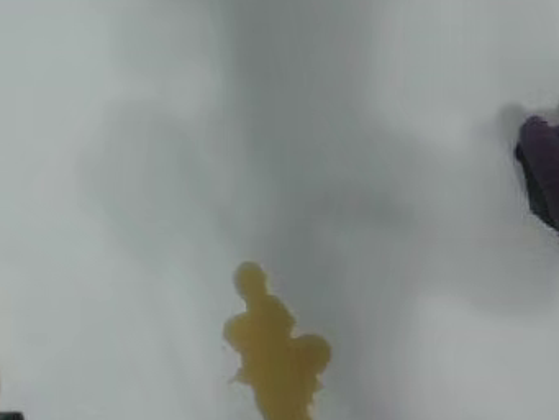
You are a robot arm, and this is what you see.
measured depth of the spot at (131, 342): 36 cm
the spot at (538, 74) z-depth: 28 cm
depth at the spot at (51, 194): 38 cm
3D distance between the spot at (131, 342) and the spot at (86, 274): 4 cm
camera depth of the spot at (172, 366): 35 cm
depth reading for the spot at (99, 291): 37 cm
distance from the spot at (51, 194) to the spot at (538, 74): 22 cm
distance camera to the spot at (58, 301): 38 cm
